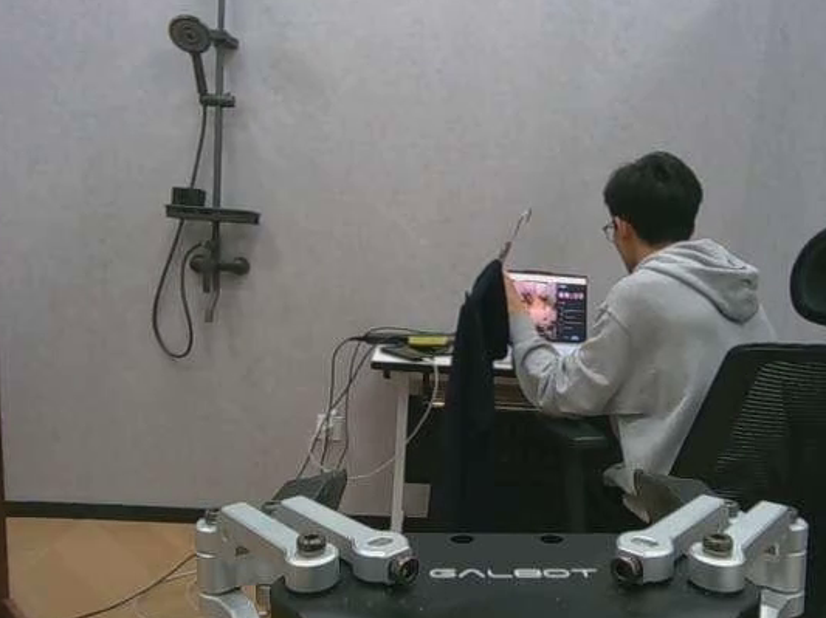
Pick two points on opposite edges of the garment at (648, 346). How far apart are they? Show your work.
Physical size ≈ 44.1 cm
Edges: (577, 414), (739, 261)
Size in pixels = sqrt((739 - 577)^2 + (414 - 261)^2) = 223 px
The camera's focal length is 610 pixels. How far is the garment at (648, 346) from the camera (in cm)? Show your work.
Depth = focal length * physical size / size in pixels = 610 * 44.1 / 223 = 120.6 cm
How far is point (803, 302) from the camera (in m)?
0.89
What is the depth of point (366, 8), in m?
2.02
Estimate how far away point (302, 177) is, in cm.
208.6
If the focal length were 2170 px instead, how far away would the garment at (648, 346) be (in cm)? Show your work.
Depth = focal length * physical size / size in pixels = 2170 * 44.1 / 223 = 429.1 cm
